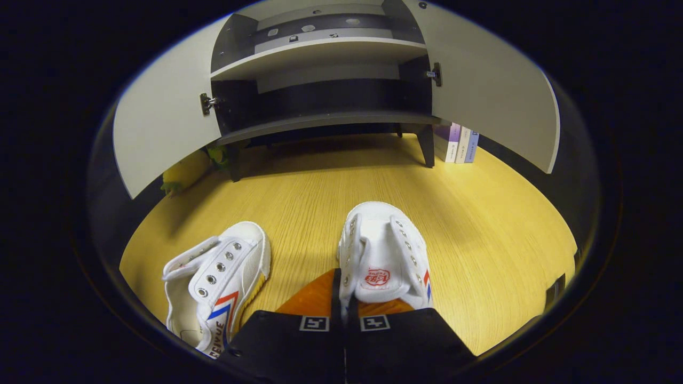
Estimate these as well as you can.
**Length of the straight line joining the spot at (276, 298) and the spot at (195, 204) in mm?**
It comes to 356 mm.

**Okay, how far behind the spot at (195, 204) does the shoe cabinet near (320, 80) sit in mm?**
Something like 137 mm.

**Can you measure the shoe cabinet near (320, 80) to the yellow wooden tabletop near (480, 213) in mm?**
About 613 mm.

